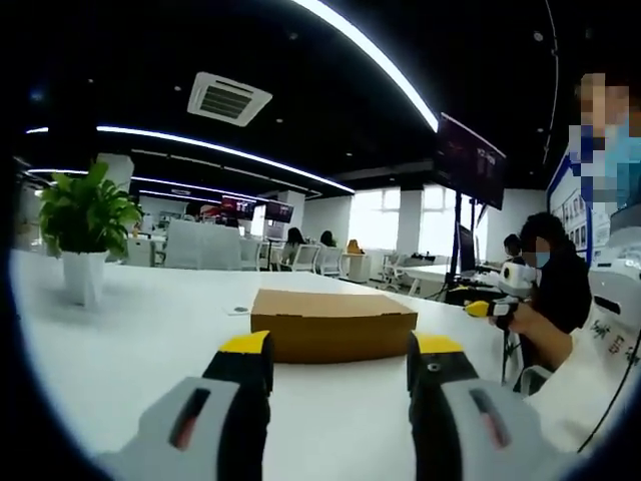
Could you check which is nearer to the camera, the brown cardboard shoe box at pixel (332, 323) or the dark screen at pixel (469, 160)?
The brown cardboard shoe box
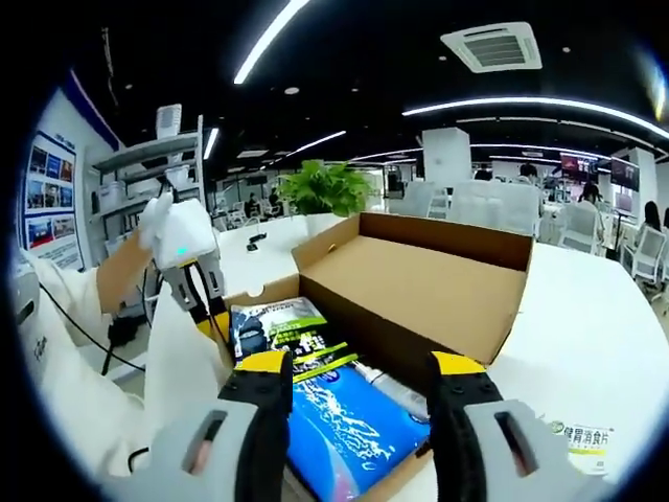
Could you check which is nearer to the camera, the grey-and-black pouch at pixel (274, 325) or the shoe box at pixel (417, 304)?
The shoe box
